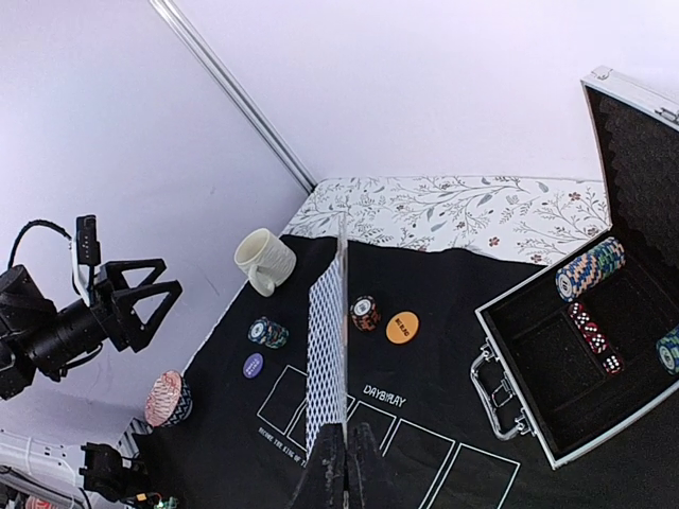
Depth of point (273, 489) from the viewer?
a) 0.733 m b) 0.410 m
b)

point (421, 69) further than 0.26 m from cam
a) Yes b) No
a)

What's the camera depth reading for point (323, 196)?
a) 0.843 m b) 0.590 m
a)

